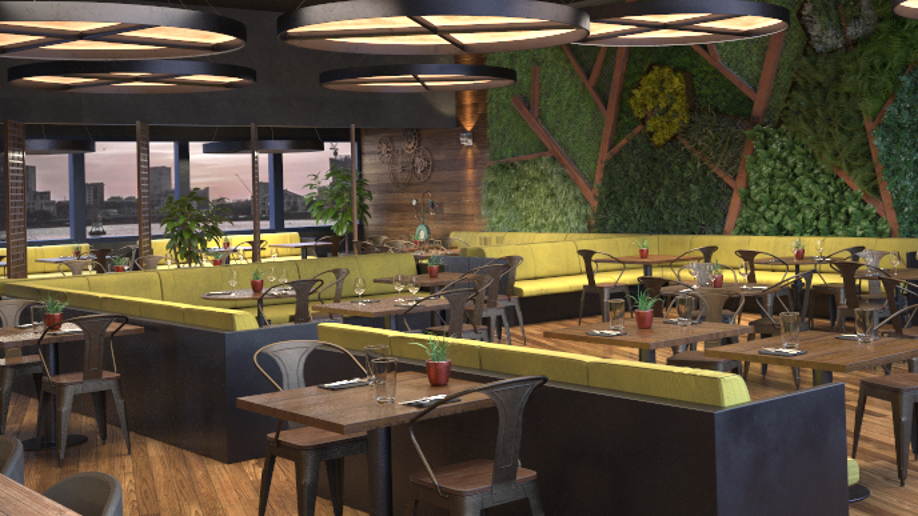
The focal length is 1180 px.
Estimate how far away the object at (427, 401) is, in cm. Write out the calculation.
Edges: (402, 404), (448, 396)
True span ≈ 19.4 cm
Apparent span = √((448 − 402)² + (404 − 396)²) = 47 px
Distance from the camera = focal length × true span ÷ apparent span = 1180 × 19.4 ÷ 47 = 487.1 cm
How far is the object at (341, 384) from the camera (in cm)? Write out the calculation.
Edges: (318, 387), (369, 379)
True span ≈ 23.1 cm
Apparent span = √((369 − 318)² + (387 − 379)²) = 52 px
Distance from the camera = focal length × true span ÷ apparent span = 1180 × 23.1 ÷ 52 = 524.2 cm
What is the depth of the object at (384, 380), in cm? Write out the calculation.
Edges: (384, 356), (384, 403)
True span ≈ 19.4 cm
Apparent span = 403 − 356 = 47 px
Distance from the camera = focal length × true span ÷ apparent span = 1180 × 19.4 ÷ 47 = 487.1 cm
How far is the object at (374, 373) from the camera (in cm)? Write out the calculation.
Edges: (376, 345), (376, 384)
True span ≈ 17.8 cm
Apparent span = 384 − 345 = 39 px
Distance from the camera = focal length × true span ÷ apparent span = 1180 × 17.8 ÷ 39 = 538.6 cm
